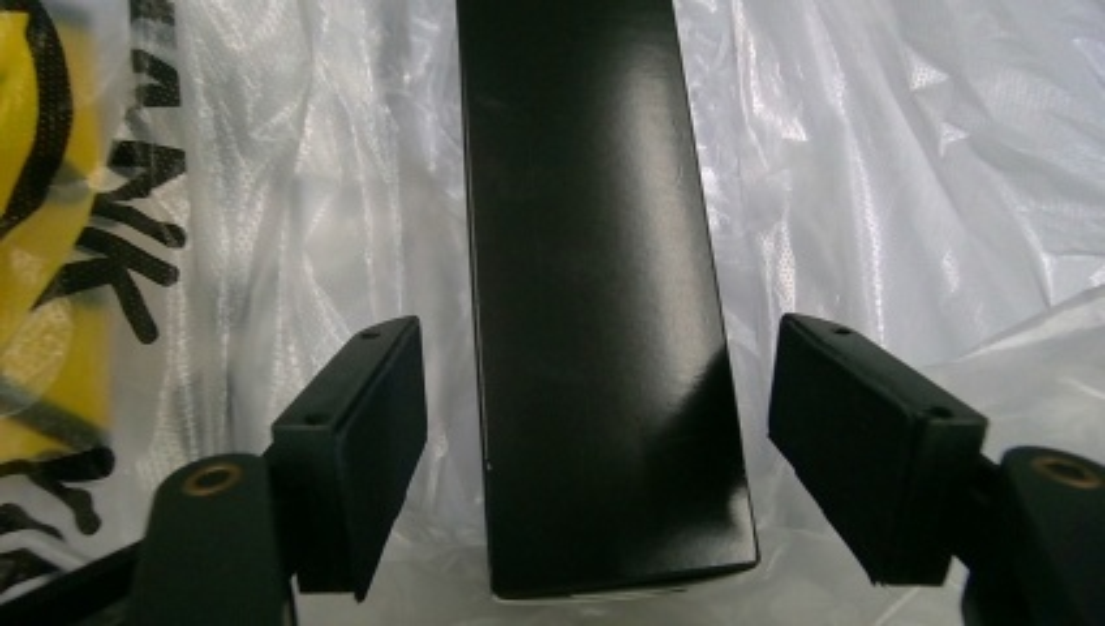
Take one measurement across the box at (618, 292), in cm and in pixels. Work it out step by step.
Real size ≈ 4.2 cm
Endpoints: (475, 301), (717, 286)
Apparent size = sqrt((717 - 475)^2 + (301 - 286)^2) = 242 px
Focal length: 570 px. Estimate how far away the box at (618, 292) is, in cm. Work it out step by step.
Depth = focal length * real size / apparent size = 570 * 4.2 / 242 = 9.9 cm
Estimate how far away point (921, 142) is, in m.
0.161
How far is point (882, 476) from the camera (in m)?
0.072
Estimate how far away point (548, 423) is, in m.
0.094
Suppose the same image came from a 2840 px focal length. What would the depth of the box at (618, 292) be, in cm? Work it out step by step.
Depth = focal length * real size / apparent size = 2840 * 4.2 / 242 = 49.3 cm
